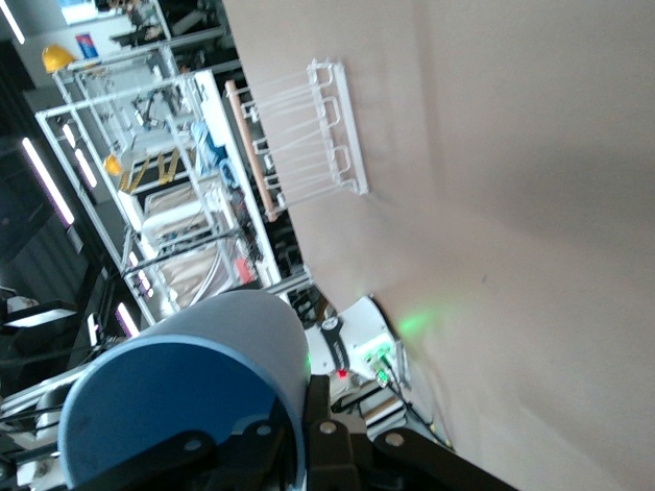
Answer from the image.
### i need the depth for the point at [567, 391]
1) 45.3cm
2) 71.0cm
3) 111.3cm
1) 45.3cm

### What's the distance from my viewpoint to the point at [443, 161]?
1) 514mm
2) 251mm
1) 514mm

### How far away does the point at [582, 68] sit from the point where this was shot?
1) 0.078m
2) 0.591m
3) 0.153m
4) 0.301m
4) 0.301m

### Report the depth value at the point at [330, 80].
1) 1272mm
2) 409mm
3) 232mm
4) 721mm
4) 721mm

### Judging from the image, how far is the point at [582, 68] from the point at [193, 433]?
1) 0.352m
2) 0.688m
1) 0.352m

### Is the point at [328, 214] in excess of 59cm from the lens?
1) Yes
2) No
1) Yes

